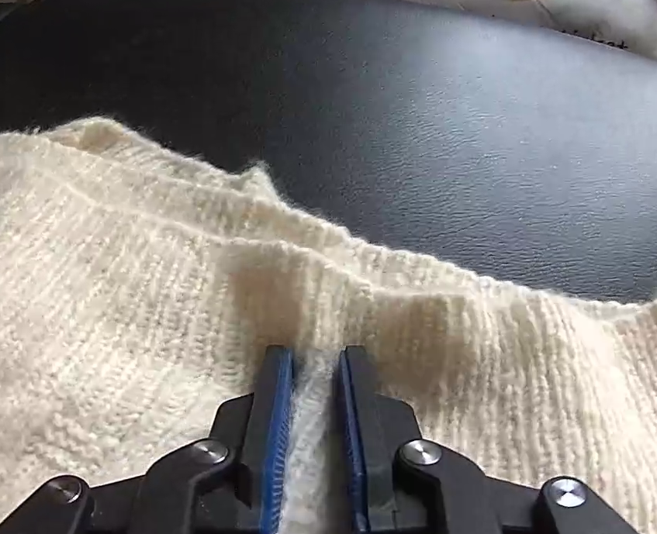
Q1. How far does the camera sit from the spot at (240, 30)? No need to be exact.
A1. 25 cm

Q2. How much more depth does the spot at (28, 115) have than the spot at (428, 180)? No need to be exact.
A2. 3 cm

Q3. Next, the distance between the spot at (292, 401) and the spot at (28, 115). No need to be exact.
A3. 21 cm

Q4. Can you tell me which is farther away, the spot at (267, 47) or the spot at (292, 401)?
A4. the spot at (267, 47)

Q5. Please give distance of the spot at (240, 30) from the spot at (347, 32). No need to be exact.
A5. 6 cm

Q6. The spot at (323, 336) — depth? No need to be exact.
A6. 11 cm

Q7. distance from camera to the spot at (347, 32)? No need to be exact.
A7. 24 cm

